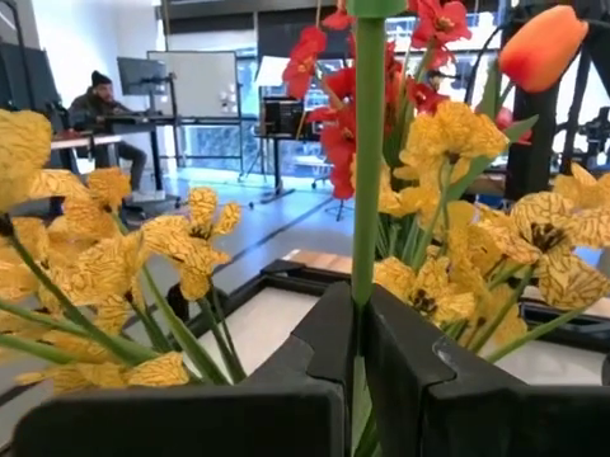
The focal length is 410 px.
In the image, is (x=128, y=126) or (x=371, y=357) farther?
(x=128, y=126)

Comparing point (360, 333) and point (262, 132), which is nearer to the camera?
point (360, 333)

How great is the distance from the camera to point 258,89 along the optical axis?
413.1 cm

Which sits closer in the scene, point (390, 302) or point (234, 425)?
point (234, 425)

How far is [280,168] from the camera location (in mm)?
4480

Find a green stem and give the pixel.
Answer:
(366, 152)

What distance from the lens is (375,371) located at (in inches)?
3.36

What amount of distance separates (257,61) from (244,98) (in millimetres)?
389

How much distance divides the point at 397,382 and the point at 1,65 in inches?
157.34

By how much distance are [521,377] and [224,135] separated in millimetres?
4332

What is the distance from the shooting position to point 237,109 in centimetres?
418.9

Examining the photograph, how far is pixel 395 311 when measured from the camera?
0.085 m

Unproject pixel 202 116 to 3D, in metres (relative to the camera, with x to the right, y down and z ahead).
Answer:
(-0.998, -1.101, 4.076)

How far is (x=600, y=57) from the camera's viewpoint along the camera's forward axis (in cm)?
37.9

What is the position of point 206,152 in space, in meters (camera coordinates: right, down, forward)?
(-1.057, -0.814, 4.484)

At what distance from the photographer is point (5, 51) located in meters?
3.148

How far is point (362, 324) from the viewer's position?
9.1 cm
